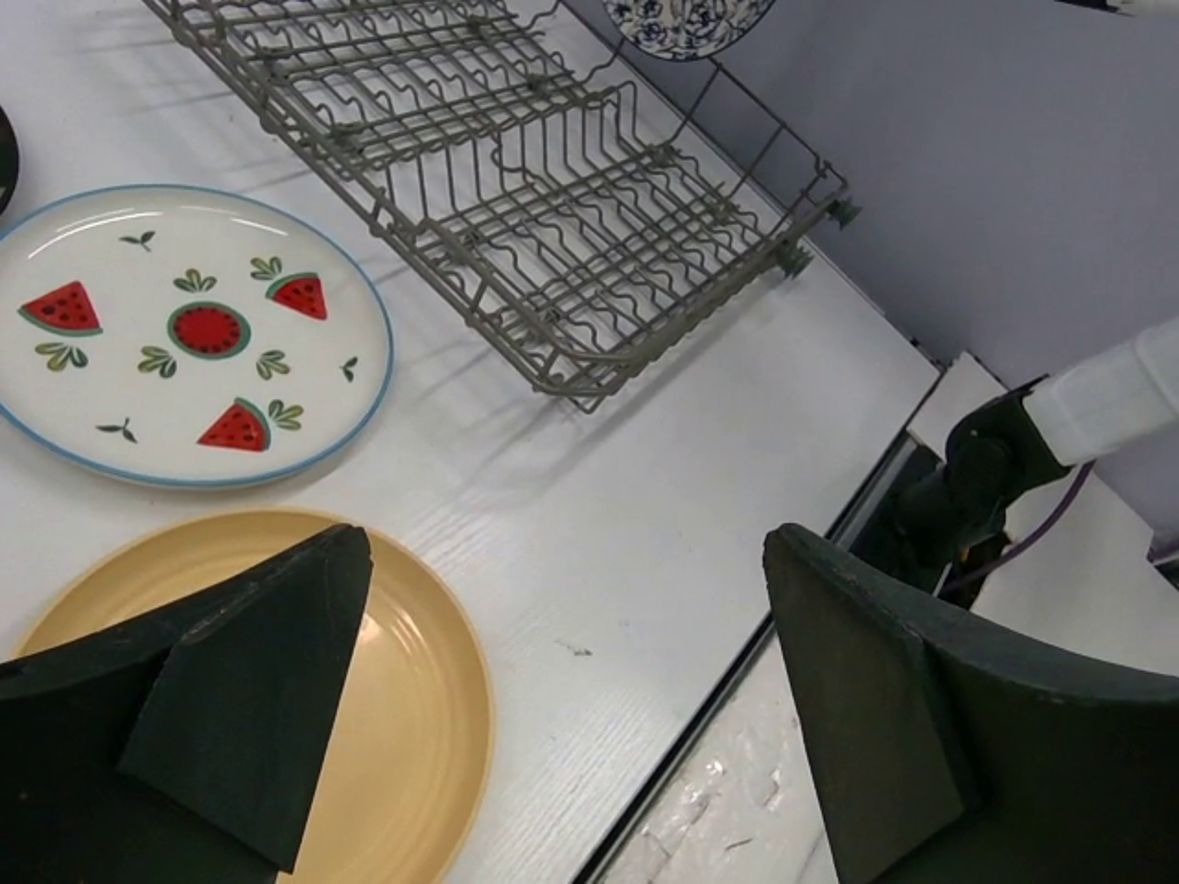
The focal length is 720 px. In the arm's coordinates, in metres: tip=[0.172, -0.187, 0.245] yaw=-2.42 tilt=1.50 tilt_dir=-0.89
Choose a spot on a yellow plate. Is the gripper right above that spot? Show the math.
Yellow plate: at (408, 765)
Spot straight below the gripper: (367, 756)
Gap right in the picture ≈ 0.019 m
Gap up in the picture ≈ -0.002 m
Picture right, in the arm's axes = (cos(yaw), sin(yaw)) = (cos(-2.42), sin(-2.42)) = (-0.751, -0.661)
Picture up, in the arm's axes = (-sin(yaw), cos(yaw)) = (0.661, -0.751)
Move = gap right · picture right + gap up · picture up = 0.019 · (-0.751, -0.661) + (-0.002) · (0.661, -0.751) = (-0.016, -0.011) m
Target = tip + move = (0.172, -0.187) + (-0.016, -0.011) = (0.156, -0.198) m
Length of the move = √((-0.016)² + (-0.011)²) = 0.019 m
Lined up (within 0.02 m)? 0.019 < 0.02, so yes
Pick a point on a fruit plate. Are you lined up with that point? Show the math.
Fruit plate: at (194, 341)
Spot straight below the gripper: (367, 756)
Gap right in the picture ≈ -0.130 m
Gap up in the picture ≈ 0.205 m
Picture right, in the arm's axes = (cos(yaw), sin(yaw)) = (cos(-2.42), sin(-2.42)) = (-0.751, -0.661)
Picture up, in the arm's axes = (-sin(yaw), cos(yaw)) = (0.661, -0.751)
Move = gap right · picture right + gap up · picture up = -0.130 · (-0.751, -0.661) + 0.205 · (0.661, -0.751) = (0.233, -0.068) m
Target = tip + move = (0.172, -0.187) + (0.233, -0.068) = (0.405, -0.255) m
Length of the move = √(0.233² + (-0.068)²) = 0.243 m
Lined up (within 0.02 m)? 0.243 ≥ 0.02, so no
